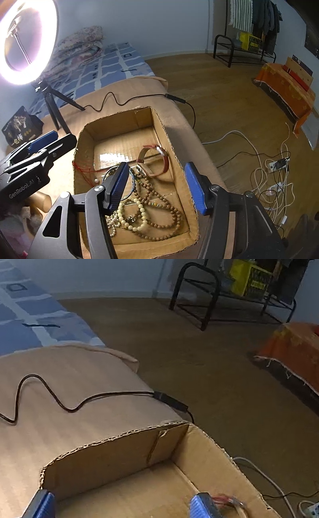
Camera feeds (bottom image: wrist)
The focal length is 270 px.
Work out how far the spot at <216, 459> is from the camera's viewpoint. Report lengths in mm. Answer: 259
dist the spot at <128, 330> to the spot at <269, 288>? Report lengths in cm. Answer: 144.6
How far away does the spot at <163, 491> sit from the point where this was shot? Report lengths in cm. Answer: 26.4
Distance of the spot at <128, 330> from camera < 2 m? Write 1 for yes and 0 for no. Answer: 1
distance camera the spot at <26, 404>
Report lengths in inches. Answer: 12.5
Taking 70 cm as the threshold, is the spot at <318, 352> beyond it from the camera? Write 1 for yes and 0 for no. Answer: 1
